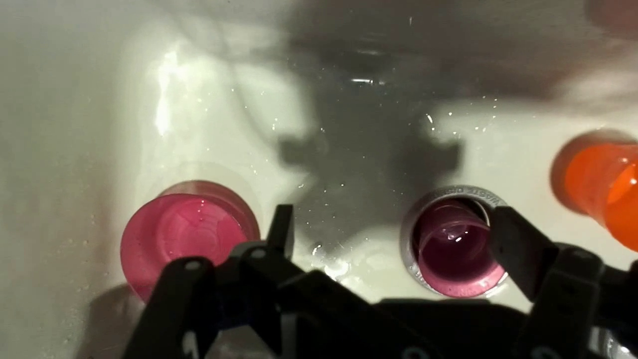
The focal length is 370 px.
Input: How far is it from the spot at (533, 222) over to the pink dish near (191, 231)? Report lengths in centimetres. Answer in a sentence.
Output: The actual distance between the spot at (533, 222) and the pink dish near (191, 231) is close to 32.7 cm.
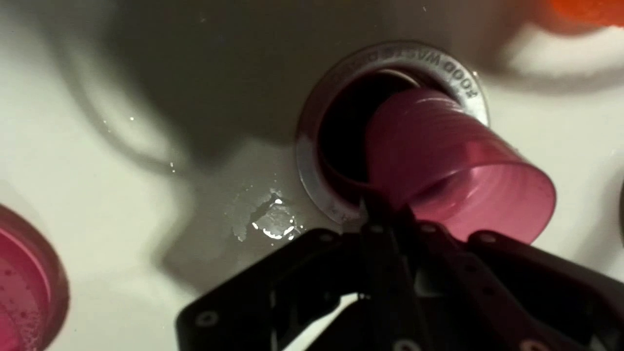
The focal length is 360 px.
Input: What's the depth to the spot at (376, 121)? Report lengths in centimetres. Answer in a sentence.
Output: In camera coordinates, the spot at (376, 121) has a depth of 18.9 cm.
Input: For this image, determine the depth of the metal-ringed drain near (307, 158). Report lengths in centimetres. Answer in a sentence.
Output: The distance between the lens and the metal-ringed drain near (307, 158) is 19.8 cm.
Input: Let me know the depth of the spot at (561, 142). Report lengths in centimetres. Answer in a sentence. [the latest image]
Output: Seen from the camera, the spot at (561, 142) lies at a depth of 21.2 cm.
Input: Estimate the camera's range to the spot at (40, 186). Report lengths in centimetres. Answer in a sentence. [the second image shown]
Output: The spot at (40, 186) sits 18.5 cm from the camera.
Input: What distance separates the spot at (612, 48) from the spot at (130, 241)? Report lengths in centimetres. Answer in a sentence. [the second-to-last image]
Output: Measured point to point, the spot at (612, 48) and the spot at (130, 241) are 44.9 cm apart.
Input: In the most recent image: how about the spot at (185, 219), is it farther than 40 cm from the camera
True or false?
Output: false
